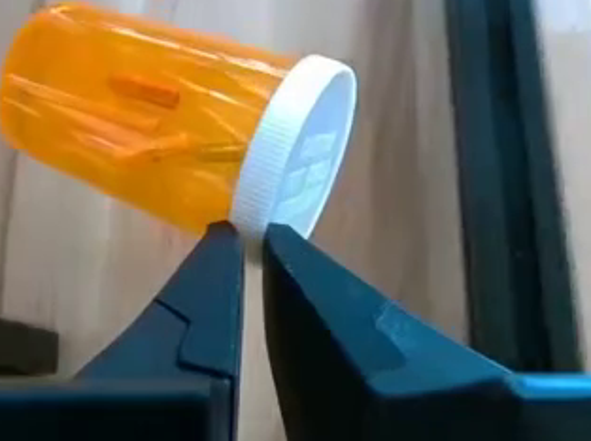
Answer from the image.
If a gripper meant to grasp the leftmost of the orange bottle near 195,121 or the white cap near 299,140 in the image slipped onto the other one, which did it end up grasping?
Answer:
The white cap
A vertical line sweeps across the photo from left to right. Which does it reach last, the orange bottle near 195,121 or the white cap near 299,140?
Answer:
The white cap
